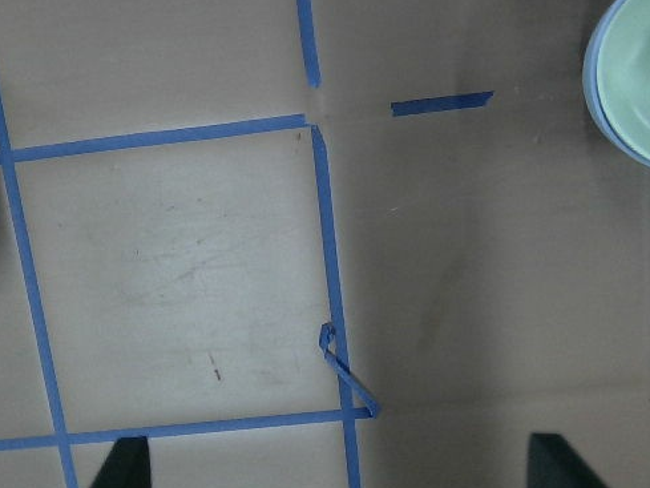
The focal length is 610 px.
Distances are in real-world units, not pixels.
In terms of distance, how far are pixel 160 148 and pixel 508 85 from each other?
0.864 ft

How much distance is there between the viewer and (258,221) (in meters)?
0.47

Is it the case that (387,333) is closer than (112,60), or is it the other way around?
(112,60)

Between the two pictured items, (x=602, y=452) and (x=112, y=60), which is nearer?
(x=112, y=60)

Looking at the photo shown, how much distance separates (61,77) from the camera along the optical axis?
449 mm

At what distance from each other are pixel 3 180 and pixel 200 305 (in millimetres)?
182

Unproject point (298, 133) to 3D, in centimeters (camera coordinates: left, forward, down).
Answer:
(2.0, 45.9, -8.3)

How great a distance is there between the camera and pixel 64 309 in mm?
491

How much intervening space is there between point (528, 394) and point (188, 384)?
276 millimetres

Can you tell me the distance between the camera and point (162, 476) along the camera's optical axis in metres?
0.53

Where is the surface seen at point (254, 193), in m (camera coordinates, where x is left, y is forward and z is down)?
(0.054, 0.470, -0.039)

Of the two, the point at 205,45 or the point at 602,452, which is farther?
the point at 602,452

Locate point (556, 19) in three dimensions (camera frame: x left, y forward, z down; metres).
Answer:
(-0.166, 0.442, -0.161)

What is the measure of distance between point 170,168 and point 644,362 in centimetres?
40.1

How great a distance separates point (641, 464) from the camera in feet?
1.71

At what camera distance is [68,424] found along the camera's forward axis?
20.28 inches

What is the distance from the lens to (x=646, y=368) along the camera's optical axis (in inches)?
19.76

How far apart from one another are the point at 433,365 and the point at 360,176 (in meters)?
0.16

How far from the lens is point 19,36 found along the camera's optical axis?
442mm

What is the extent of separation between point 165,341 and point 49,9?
269mm

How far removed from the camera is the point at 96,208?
1.549 feet
